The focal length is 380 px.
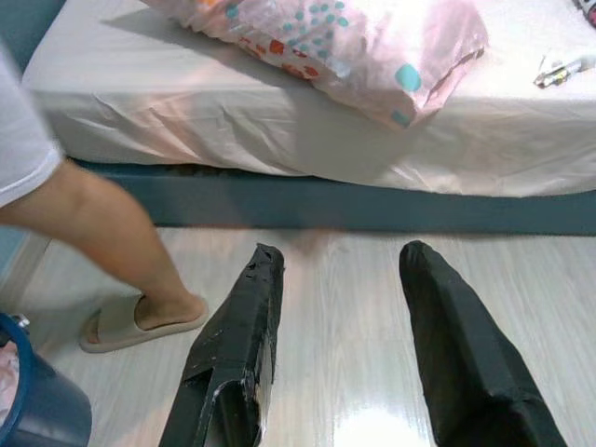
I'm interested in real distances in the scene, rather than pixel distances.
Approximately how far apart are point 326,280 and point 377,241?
18.5cm

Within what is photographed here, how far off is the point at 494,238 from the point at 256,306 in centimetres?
109.7

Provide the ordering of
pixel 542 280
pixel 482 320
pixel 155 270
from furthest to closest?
pixel 542 280, pixel 155 270, pixel 482 320

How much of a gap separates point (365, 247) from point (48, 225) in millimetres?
717

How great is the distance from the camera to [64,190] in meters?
0.465

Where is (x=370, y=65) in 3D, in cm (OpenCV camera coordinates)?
(10.0, -23.5, 56.2)

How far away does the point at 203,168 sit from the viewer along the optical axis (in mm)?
857

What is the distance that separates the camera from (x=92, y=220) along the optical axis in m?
0.507

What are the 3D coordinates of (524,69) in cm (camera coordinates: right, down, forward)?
(44.2, -30.9, 75.3)

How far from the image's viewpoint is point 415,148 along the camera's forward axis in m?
0.771

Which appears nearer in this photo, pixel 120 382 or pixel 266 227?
pixel 120 382

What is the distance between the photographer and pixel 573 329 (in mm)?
880

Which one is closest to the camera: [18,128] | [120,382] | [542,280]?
[18,128]

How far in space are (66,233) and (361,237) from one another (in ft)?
2.314

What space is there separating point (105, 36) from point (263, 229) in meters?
0.563

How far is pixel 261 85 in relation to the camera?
697 mm

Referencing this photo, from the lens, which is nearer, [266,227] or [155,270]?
[155,270]

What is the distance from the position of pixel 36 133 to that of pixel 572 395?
1.030 metres

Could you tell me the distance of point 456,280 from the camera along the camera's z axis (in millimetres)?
84

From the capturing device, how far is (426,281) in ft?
0.293

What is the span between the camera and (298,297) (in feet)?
2.971

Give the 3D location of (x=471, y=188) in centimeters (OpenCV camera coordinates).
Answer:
(38.0, -8.0, 85.5)

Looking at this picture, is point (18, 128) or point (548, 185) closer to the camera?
point (18, 128)
